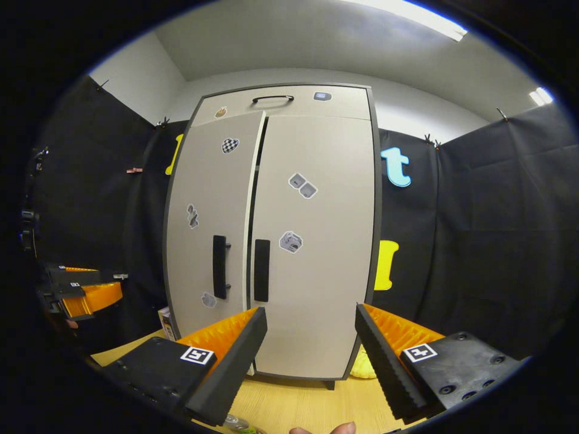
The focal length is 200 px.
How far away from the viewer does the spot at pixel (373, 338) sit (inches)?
3.3 in
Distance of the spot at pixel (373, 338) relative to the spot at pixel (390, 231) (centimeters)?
99.2 cm
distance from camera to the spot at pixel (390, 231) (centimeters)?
94.2 cm
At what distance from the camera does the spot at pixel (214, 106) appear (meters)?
0.496 m
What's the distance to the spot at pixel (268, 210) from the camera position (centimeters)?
38.1 cm
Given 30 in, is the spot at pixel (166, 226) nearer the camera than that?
yep
